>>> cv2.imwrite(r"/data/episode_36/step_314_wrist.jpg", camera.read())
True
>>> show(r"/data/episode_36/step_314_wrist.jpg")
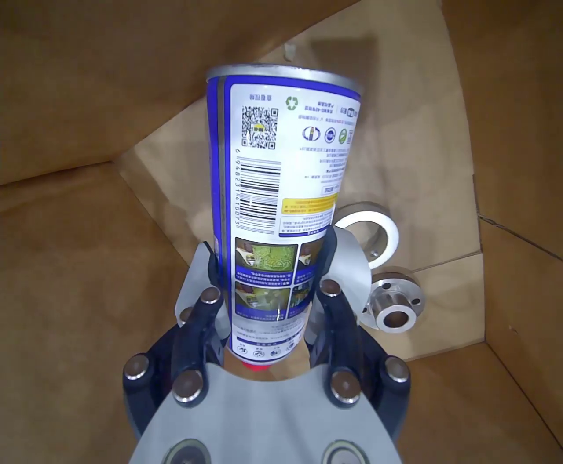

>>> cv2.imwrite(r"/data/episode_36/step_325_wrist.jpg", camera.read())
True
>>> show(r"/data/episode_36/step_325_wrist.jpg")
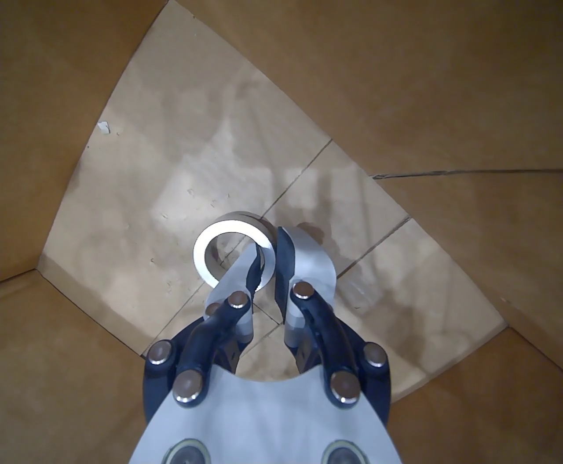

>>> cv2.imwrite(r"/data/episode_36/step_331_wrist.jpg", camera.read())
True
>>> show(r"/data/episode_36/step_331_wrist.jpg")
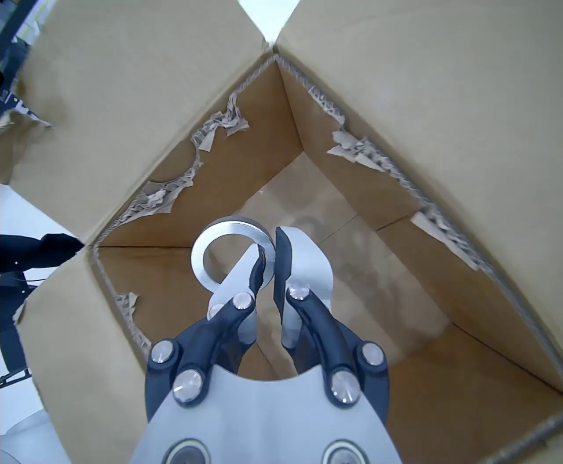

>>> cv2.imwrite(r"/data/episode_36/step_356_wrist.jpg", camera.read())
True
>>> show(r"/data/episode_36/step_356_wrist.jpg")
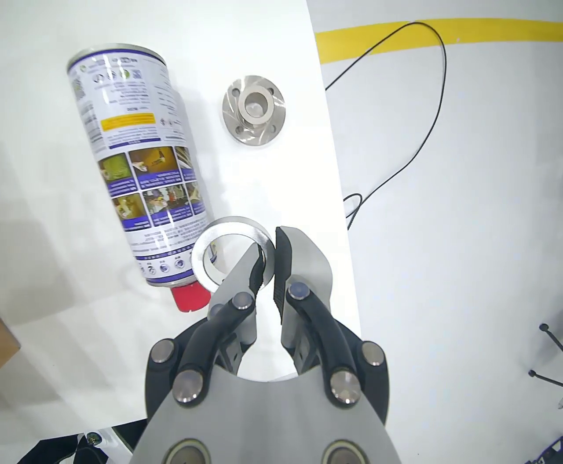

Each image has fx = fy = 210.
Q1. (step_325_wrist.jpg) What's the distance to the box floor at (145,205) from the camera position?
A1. 14.0 centimetres

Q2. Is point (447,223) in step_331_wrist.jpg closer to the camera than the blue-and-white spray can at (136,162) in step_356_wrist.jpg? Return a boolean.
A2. True

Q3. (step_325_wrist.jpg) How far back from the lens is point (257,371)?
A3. 17.3 centimetres

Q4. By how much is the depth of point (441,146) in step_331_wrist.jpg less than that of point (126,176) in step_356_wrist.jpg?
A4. 2.9 centimetres

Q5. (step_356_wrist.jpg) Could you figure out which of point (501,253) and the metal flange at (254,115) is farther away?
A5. Point (501,253)

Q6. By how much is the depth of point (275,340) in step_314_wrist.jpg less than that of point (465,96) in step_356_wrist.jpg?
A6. 69.0 centimetres

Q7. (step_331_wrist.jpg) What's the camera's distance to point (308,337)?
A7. 7.6 centimetres

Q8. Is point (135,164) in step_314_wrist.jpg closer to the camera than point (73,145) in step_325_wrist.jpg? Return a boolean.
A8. False

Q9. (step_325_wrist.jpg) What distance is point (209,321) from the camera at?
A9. 7.5 centimetres

